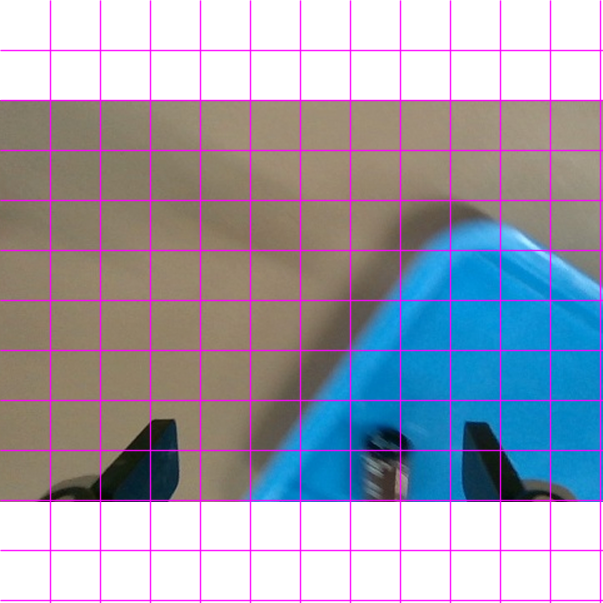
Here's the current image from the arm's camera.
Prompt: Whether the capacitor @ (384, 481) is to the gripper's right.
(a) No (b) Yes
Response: b

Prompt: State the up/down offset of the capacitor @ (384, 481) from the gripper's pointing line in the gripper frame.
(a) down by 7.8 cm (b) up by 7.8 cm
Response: a

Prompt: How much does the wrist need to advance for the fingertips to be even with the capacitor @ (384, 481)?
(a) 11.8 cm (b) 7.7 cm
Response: a

